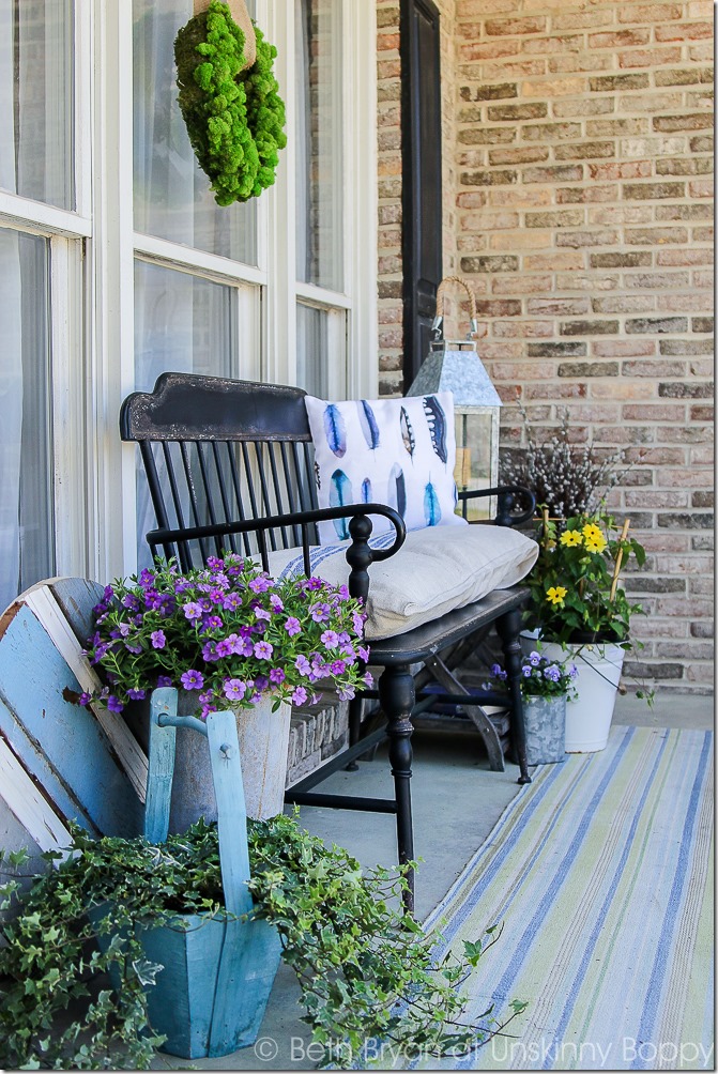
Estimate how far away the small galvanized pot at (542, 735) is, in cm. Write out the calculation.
Endpoints: (542, 696), (543, 765)
Real span: about 19.8 cm
Span in pixels = sqrt((543 - 542)^2 + (765 - 696)^2) = 69 px
Focal length: about 1110 px
Distance = focal length * real span / span in pixels = 1110 * 19.8 / 69 = 318.5 cm
